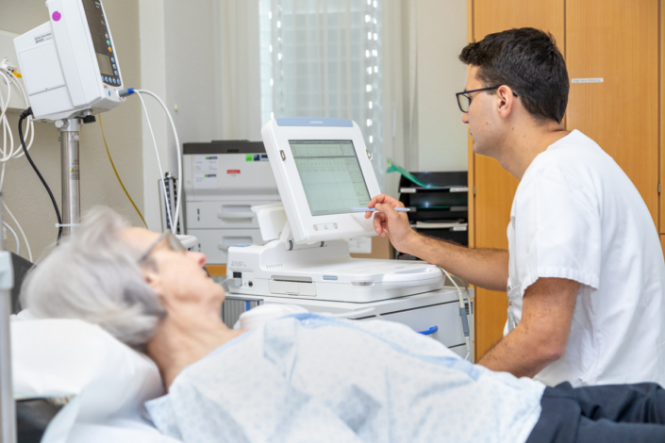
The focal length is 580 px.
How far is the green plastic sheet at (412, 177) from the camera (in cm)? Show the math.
Edge pixels: (387, 157), (436, 186)
Physical size ≈ 26.2 cm
Apparent size = √((436 − 387)² + (186 − 157)²) = 57 px
Distance from the camera = focal length × physical size / apparent size = 580 × 26.2 / 57 = 266.6 cm
